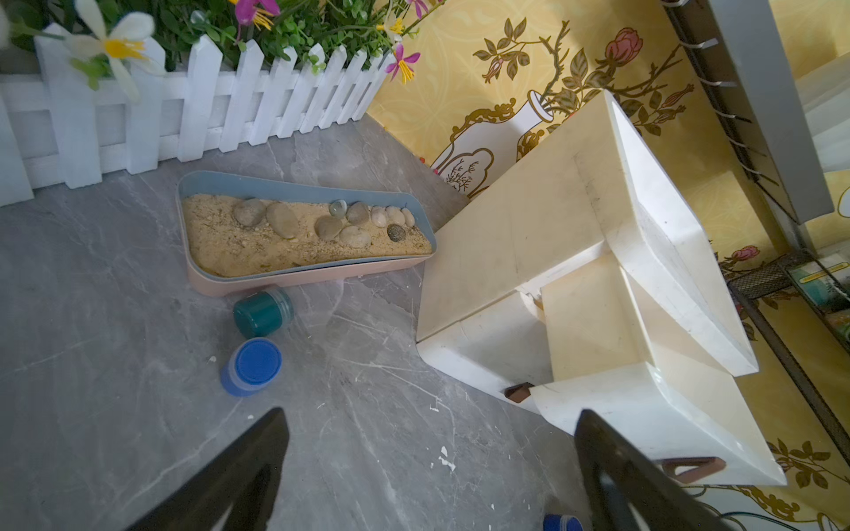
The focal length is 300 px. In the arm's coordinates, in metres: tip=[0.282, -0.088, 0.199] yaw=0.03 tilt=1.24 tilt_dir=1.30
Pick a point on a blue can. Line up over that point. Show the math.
Blue can: at (252, 367)
Where the gripper would land: (251, 469)
Gap right in the picture ≈ -0.026 m
Gap up in the picture ≈ 0.053 m
Picture right, in the arm's axes = (cos(yaw), sin(yaw)) = (cos(0.03), sin(0.03)) = (1.000, 0.030)
Picture up, in the arm's axes = (-sin(yaw), cos(yaw)) = (-0.030, 1.000)
Move = gap right × picture right + gap up × picture up = -0.026 × (1.000, 0.030) + 0.053 × (-0.030, 1.000) = (-0.028, 0.052) m
New position = tip + move = (0.282, -0.088) + (-0.028, 0.052) = (0.254, -0.036) m
Distance to move = √((-0.028)² + 0.052²) = 0.059 m
Lined up before the move (within 0.02 m)? 0.059 ≥ 0.02, so no
